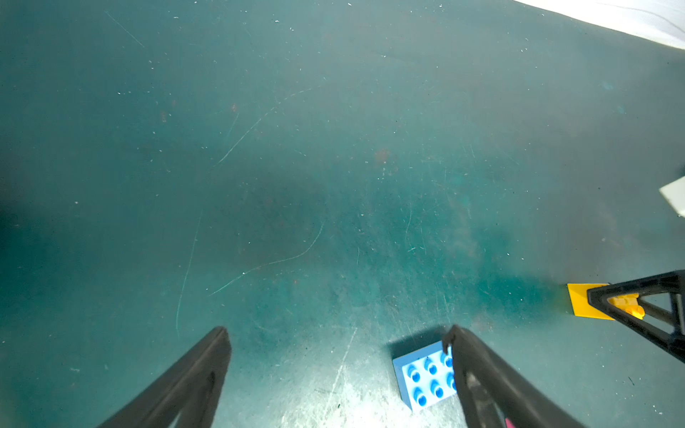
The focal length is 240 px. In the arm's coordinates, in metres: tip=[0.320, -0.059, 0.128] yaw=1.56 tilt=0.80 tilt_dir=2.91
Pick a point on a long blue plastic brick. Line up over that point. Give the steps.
Long blue plastic brick: at (424, 372)
Spot straight below the gripper: (309, 316)
Error right in the image ≈ 0.091 m
Error up in the image ≈ -0.040 m
Image right, in the arm's axes = (cos(yaw), sin(yaw)) = (cos(1.56), sin(1.56)) = (0.011, 1.000)
Image up, in the arm's axes = (-sin(yaw), cos(yaw)) = (-1.000, 0.011)
Move = error right × image right + error up × image up = 0.091 × (0.011, 1.000) + (-0.040) × (-1.000, 0.011) = (0.041, 0.091) m
Goal = tip + move = (0.320, -0.059) + (0.041, 0.091) = (0.361, 0.032) m
Distance to move = √(0.041² + 0.091²) = 0.100 m
Lined up before moving (within 0.02 m)? 0.100 ≥ 0.02, so no
